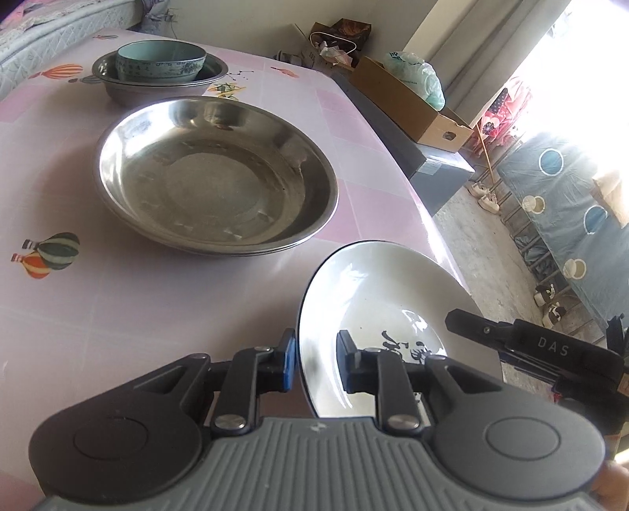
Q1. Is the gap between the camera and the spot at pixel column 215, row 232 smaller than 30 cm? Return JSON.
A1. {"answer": true}

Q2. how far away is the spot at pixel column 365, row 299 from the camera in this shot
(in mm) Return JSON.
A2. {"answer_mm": 200}

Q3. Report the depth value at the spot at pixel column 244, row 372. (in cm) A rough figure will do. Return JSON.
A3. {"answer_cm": 8}

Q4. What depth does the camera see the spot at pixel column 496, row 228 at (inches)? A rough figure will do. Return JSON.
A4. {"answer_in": 73}

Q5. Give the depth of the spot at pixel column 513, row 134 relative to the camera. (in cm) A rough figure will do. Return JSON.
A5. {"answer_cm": 182}

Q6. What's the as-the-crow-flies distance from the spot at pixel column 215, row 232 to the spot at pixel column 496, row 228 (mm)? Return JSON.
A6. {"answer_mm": 2177}

